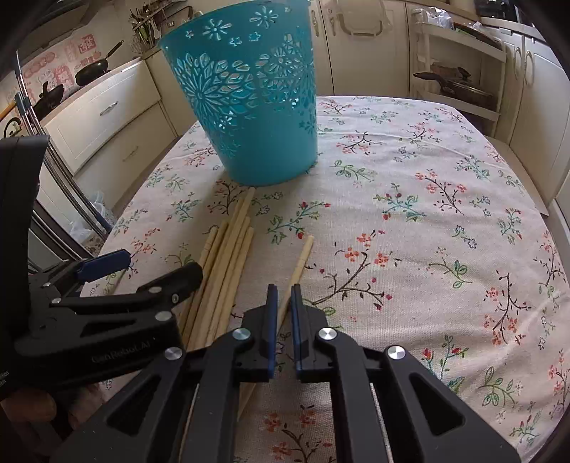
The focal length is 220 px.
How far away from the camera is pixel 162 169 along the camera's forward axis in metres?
0.270

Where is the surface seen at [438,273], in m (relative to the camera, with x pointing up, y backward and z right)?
(-0.022, -0.116, 0.100)

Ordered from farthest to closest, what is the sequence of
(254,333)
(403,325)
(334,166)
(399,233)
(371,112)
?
1. (371,112)
2. (334,166)
3. (399,233)
4. (403,325)
5. (254,333)

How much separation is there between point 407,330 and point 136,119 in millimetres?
1512

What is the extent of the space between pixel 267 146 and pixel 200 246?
98 millimetres

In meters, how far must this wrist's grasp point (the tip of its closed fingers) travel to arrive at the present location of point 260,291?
0.019

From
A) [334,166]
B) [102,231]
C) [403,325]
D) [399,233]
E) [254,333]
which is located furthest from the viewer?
[102,231]

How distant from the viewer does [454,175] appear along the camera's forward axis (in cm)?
16.4

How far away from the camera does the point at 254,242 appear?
162mm

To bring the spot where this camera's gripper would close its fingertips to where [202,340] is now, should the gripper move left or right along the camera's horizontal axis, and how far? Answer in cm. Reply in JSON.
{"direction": "left", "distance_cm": 5.3}

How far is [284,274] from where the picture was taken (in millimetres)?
141

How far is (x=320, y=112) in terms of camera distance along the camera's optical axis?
286mm

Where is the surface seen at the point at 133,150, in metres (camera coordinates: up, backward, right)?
(0.540, -1.020, -0.924)

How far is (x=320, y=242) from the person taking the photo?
15.1cm

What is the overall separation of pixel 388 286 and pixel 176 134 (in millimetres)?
1663

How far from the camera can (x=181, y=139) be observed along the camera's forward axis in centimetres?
32.3

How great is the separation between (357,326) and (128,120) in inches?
56.92

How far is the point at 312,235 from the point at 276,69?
0.399 ft

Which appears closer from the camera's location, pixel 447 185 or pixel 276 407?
pixel 276 407

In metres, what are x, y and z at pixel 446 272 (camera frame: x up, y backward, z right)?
(-0.022, -0.114, 0.106)

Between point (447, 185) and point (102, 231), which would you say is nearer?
point (447, 185)

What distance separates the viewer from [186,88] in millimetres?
126

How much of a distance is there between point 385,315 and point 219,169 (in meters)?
0.222

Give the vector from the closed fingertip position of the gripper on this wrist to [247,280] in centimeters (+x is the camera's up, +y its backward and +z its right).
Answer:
(0.9, -1.4, -2.6)

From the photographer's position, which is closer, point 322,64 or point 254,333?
point 254,333

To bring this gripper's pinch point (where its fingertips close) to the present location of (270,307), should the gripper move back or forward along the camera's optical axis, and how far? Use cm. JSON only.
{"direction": "back", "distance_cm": 3.0}

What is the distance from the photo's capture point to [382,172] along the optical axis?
18.4cm
